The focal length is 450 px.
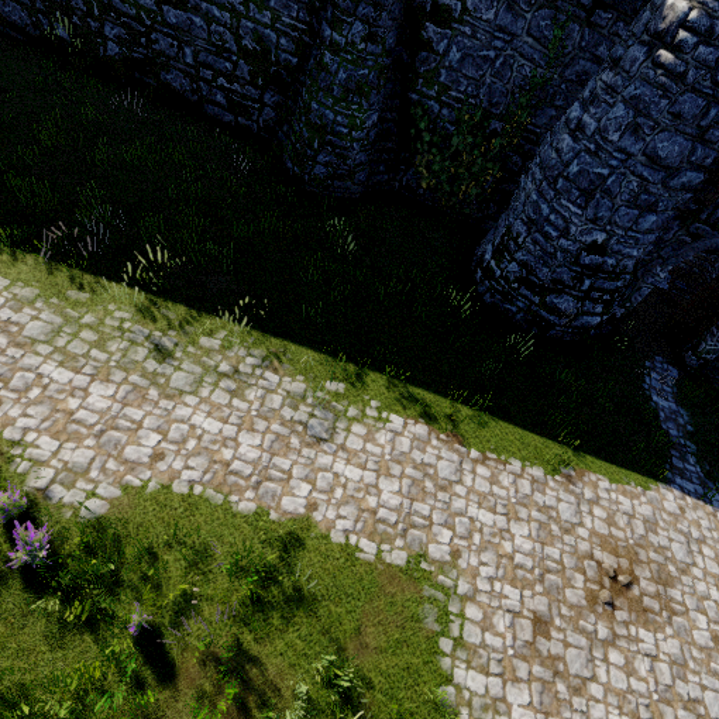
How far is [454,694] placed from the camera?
6637 millimetres

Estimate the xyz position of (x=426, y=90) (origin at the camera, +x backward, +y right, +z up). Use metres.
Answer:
(-13.37, 1.98, 7.72)

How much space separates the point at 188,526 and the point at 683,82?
1212 cm

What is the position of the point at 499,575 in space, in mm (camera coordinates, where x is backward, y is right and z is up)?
(-7966, 2585, -3988)

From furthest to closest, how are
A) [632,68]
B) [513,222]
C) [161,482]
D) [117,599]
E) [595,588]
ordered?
[513,222], [632,68], [595,588], [161,482], [117,599]

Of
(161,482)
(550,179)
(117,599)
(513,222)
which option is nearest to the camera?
(117,599)

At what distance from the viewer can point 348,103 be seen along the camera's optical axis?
41.5 ft

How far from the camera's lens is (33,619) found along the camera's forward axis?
238 inches

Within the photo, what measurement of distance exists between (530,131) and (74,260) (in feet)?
41.1

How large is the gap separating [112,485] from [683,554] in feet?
37.4

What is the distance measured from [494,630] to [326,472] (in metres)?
3.97

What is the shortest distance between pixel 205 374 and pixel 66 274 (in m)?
3.76

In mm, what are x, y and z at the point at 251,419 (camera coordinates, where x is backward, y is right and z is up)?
(-8790, -2063, -1189)

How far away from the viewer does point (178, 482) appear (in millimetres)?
7653

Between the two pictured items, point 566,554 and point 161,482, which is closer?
point 161,482

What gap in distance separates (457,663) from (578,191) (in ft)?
33.2

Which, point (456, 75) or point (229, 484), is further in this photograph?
point (456, 75)

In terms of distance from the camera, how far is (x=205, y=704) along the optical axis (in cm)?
590

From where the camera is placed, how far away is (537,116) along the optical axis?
1307cm

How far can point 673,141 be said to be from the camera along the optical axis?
9.24 m

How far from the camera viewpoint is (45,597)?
6238mm

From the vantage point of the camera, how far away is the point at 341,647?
667 cm

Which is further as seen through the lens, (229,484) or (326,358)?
(326,358)
